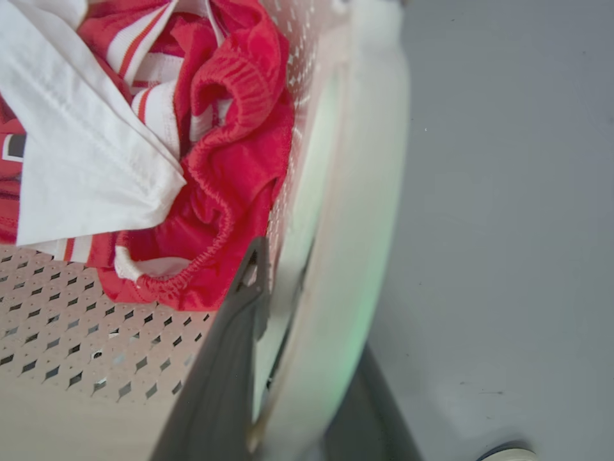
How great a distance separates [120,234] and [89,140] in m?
0.051

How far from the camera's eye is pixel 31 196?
0.150 meters

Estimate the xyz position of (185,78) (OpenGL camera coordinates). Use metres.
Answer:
(-0.060, 0.075, -0.149)

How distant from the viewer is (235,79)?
135mm

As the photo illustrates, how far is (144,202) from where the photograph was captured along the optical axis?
0.509 ft

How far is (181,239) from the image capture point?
0.177 meters

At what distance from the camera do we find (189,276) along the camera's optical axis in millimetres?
170

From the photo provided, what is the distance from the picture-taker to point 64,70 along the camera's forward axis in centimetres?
14.1

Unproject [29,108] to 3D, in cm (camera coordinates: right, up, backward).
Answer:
(-13.7, 6.0, -14.0)

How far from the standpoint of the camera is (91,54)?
5.86 inches

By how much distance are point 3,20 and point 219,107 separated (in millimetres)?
112

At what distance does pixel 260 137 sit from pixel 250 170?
0.017 m

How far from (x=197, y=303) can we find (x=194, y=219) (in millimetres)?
47

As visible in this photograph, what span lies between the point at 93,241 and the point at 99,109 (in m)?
0.072

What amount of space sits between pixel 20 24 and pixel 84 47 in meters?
0.029

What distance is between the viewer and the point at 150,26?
157 mm

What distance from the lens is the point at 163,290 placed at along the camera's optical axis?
0.171 m

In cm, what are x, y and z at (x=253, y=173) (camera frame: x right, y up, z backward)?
(-2.8, 3.0, -16.0)
